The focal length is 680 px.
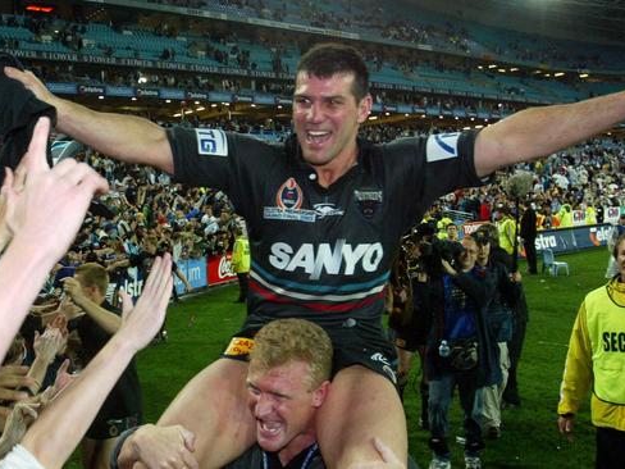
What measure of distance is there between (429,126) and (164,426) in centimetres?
6274

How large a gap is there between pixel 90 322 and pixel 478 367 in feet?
13.4

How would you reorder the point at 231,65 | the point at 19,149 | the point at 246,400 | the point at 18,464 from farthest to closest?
the point at 231,65, the point at 246,400, the point at 19,149, the point at 18,464

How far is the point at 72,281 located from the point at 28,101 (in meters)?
3.70

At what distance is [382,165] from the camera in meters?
3.54

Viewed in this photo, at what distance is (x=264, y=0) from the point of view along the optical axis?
56.0 meters

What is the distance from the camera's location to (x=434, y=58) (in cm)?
6544

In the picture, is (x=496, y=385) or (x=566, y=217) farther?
(x=566, y=217)

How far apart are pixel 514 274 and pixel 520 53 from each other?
2647 inches

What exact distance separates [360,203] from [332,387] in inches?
36.1

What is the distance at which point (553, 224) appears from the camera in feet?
96.9

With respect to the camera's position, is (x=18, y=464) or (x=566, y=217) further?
(x=566, y=217)

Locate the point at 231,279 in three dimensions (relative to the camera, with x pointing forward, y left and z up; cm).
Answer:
(2271, 268, -150)

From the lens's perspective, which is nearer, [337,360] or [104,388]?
[104,388]

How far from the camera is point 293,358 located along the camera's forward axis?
296 centimetres

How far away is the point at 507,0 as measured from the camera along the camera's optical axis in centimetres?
6590

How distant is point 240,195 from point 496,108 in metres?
63.9

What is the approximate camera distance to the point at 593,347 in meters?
5.72

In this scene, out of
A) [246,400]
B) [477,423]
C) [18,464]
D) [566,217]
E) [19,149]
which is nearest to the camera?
[18,464]

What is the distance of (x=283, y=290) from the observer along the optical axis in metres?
3.42

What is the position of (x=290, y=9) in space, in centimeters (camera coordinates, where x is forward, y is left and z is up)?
(5646, 184, 1851)

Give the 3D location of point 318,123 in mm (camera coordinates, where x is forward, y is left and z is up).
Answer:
(3352, -29, 542)

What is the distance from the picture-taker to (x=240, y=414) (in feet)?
10.4
